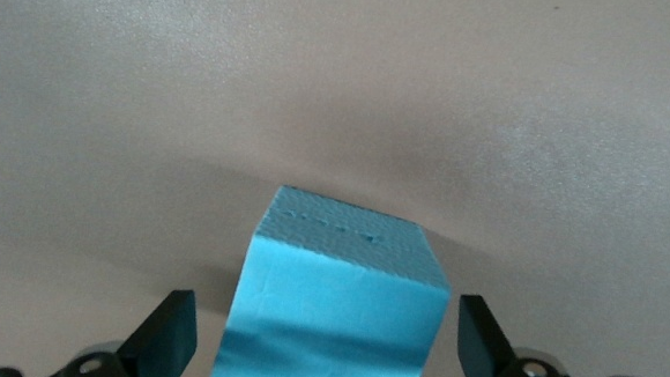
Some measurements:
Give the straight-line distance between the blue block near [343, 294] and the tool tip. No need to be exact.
about 4 cm
